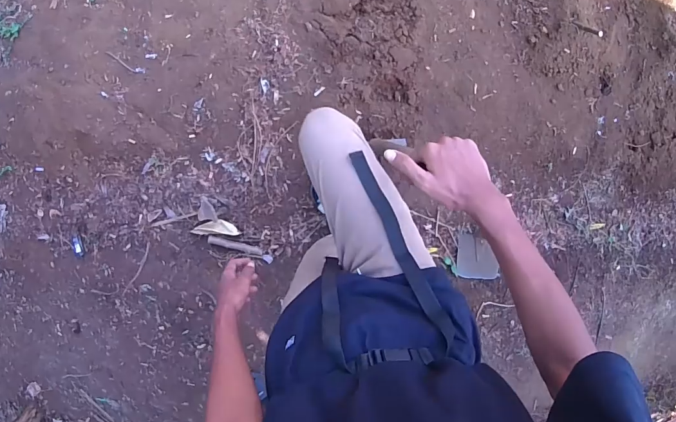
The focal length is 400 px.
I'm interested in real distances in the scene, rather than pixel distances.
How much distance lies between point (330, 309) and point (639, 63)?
1.549m

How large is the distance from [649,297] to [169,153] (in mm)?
2266

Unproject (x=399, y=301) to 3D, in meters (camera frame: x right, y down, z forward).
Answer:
(0.084, 0.122, 0.521)

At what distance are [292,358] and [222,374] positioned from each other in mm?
95

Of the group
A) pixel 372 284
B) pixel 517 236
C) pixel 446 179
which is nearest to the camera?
pixel 517 236

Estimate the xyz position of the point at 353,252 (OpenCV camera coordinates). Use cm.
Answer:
(2.5, 6.4, 61.5)

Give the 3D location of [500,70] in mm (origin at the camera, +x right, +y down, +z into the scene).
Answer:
(553, -476, 1197)

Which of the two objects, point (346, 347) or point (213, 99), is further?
point (213, 99)

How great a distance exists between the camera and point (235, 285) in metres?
0.642

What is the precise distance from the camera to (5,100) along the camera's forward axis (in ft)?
3.703

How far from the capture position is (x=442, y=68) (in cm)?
120.1

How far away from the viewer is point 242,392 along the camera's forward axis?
44.9cm

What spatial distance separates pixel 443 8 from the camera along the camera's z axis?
1135mm

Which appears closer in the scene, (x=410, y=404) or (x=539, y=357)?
(x=410, y=404)

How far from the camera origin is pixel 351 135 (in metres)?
0.637

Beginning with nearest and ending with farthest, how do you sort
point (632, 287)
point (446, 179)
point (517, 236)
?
point (517, 236) < point (446, 179) < point (632, 287)

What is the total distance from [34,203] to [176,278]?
807mm

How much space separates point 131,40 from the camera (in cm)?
116.2

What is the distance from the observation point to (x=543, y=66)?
3.823 feet

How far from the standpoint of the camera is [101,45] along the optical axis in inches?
44.85

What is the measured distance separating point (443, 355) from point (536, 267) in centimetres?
15.6

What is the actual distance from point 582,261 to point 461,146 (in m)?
1.336
